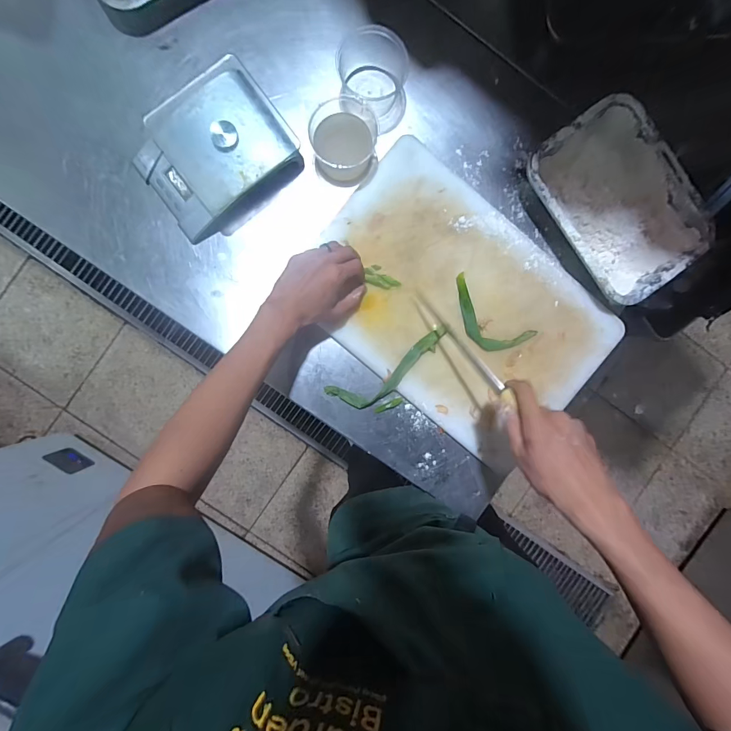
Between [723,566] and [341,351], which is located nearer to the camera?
[341,351]

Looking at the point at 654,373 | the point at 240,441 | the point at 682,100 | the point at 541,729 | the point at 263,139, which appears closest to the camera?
the point at 541,729

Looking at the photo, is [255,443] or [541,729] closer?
[541,729]

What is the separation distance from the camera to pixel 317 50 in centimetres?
51.1

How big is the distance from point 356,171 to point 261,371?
0.337 metres

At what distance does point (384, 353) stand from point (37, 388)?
1.437 metres

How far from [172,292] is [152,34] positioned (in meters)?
0.358

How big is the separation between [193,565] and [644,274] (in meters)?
0.675

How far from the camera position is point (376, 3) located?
508mm

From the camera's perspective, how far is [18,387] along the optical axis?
1285mm

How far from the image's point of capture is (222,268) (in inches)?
20.78

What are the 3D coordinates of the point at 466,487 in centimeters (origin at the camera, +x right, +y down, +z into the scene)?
(15.5, 18.7, 55.7)

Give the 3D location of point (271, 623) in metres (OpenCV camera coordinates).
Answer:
(-0.060, 0.164, 0.231)

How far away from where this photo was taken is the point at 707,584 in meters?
1.472

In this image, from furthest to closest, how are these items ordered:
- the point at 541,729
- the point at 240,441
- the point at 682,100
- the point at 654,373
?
the point at 654,373
the point at 240,441
the point at 682,100
the point at 541,729

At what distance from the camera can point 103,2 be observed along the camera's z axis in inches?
18.84

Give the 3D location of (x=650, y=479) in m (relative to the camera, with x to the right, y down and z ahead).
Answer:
(1.170, 0.467, 1.485)

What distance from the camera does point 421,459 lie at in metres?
0.552

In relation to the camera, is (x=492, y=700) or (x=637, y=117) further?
(x=637, y=117)

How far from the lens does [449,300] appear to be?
20.95 inches

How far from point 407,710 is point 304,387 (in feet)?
1.276

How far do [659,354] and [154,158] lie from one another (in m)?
1.825

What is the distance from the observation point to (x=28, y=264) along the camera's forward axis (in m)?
1.292
